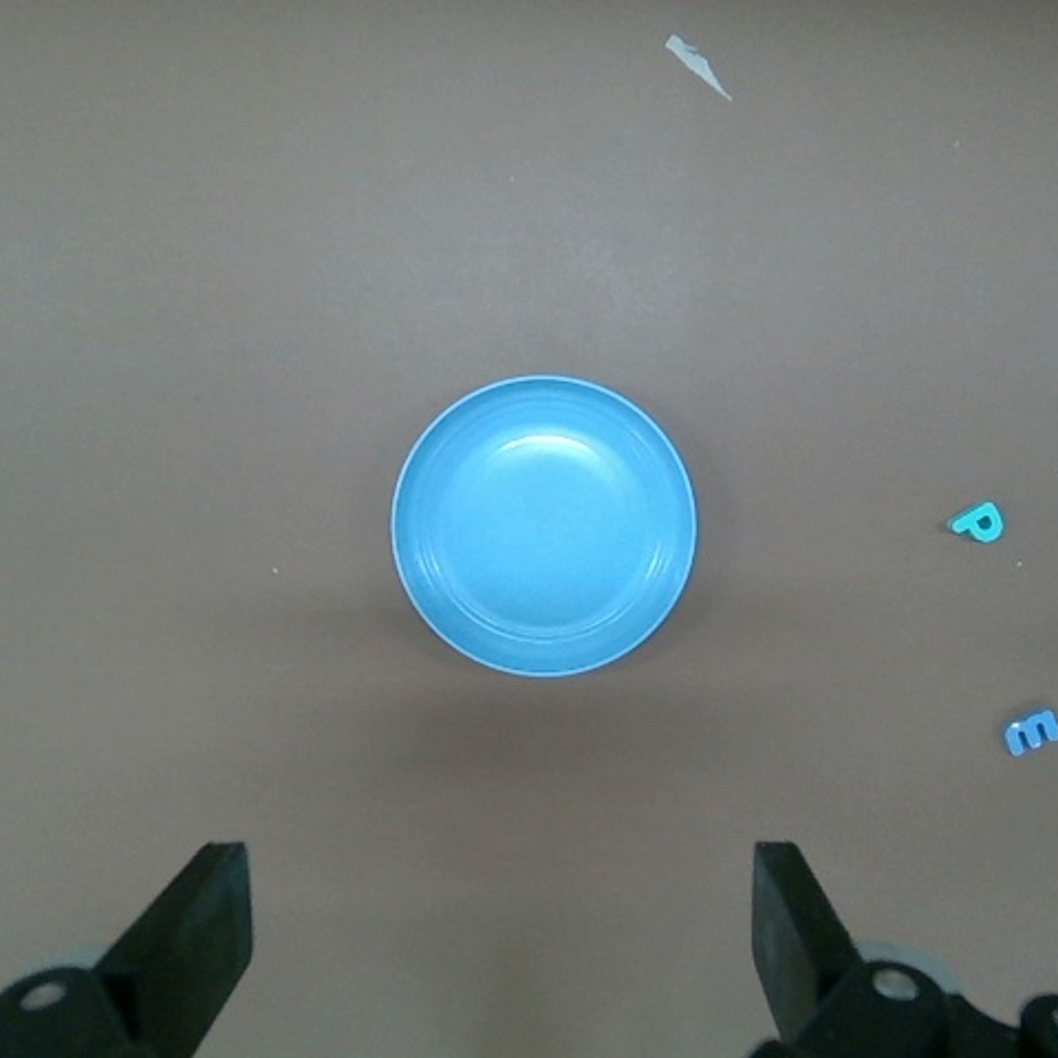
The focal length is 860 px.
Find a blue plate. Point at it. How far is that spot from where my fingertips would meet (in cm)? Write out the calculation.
Where the fingertips would meet: pixel (504, 861), depth: about 16.4 cm
Blue plate: pixel (543, 525), depth: about 57.3 cm
Forward = object depth - fingertip depth = 57.3 - 16.4 = 40.9 cm
Right of the fingertips: about 0.1 cm
Down from the fingertips: about -7.1 cm
Distance = sqrt(forward^2 + right^2 + down^2) = sqrt(40.9^2 + 0.1^2 + (-7.1)^2) = 41.5 cm
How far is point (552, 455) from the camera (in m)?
0.567
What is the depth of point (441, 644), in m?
0.590
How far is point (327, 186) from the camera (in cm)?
54.6
